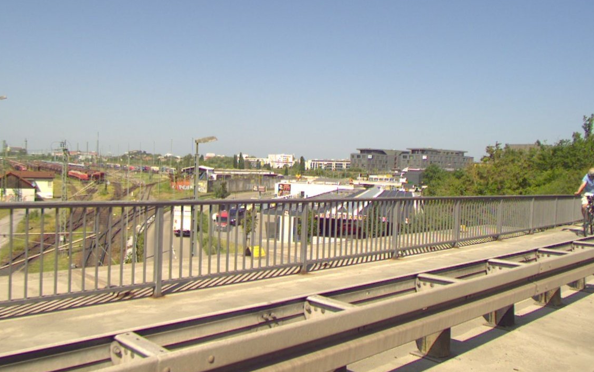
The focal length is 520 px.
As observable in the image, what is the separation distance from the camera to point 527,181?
56.6m

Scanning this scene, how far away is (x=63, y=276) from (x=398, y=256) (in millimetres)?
38983

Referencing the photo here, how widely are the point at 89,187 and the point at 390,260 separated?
49.3 meters

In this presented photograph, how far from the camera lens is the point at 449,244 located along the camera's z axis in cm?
1109

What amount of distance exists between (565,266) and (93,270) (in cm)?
4505

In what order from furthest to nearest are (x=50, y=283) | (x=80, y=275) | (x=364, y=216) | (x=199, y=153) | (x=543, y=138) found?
(x=543, y=138), (x=80, y=275), (x=50, y=283), (x=199, y=153), (x=364, y=216)

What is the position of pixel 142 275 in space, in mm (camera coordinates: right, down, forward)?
(-11995, 6645, 39256)

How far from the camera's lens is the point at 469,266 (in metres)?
8.45

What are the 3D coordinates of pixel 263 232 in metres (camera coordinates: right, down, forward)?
(-0.44, 0.56, 6.53)

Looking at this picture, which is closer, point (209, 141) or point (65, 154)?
point (209, 141)

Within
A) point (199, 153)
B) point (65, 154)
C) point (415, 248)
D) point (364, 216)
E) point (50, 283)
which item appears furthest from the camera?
point (65, 154)

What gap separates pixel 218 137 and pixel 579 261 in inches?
568

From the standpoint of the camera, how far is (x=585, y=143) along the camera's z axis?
66977mm

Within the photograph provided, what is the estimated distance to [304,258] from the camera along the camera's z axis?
815 centimetres

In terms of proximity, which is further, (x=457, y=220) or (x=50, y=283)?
(x=50, y=283)

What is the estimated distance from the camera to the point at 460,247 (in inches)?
418

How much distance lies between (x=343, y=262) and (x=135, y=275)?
35838mm

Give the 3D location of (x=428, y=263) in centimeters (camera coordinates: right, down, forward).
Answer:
(204, 117, 854)

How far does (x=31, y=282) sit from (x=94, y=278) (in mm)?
5013

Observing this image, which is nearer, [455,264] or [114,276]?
[455,264]

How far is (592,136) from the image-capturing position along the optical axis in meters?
66.9

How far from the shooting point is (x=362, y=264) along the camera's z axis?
803cm

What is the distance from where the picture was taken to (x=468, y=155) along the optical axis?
3325cm
